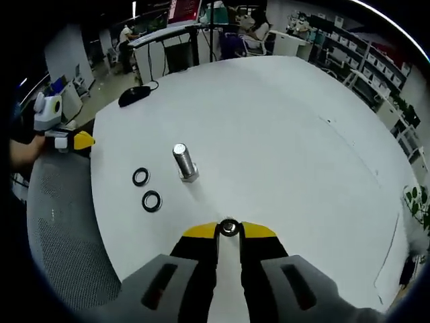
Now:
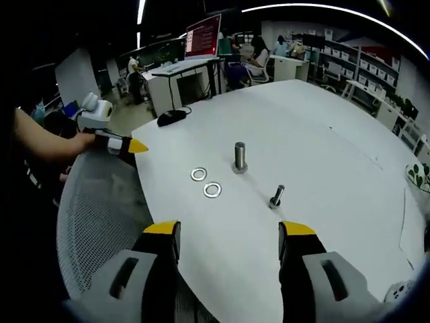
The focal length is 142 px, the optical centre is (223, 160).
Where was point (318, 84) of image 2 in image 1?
[319, 66]
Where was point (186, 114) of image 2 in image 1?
[151, 90]
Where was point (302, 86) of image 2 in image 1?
[300, 64]
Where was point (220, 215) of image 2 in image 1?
[156, 236]
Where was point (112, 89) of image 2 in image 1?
[103, 59]
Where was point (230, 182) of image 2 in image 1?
[173, 193]
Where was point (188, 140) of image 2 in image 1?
[141, 127]
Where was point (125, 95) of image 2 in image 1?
[114, 64]
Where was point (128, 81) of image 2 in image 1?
[118, 50]
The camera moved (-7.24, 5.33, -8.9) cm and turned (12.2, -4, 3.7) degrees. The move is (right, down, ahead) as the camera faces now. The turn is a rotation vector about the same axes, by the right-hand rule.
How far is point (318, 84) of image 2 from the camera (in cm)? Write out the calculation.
Match in image 1: (319, 66)
Lens distortion: too large to triangulate
Depth ≈ 355.2 cm
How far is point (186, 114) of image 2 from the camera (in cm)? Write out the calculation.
Match in image 1: (151, 90)
Lens distortion: too large to triangulate
Depth ≈ 51.7 cm
